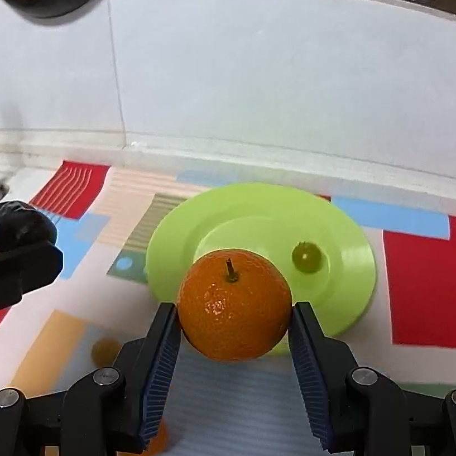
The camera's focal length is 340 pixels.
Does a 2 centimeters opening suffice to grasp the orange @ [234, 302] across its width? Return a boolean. false
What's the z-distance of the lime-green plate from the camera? 37.6 centimeters
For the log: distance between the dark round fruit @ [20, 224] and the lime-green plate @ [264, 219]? 28.6 centimeters
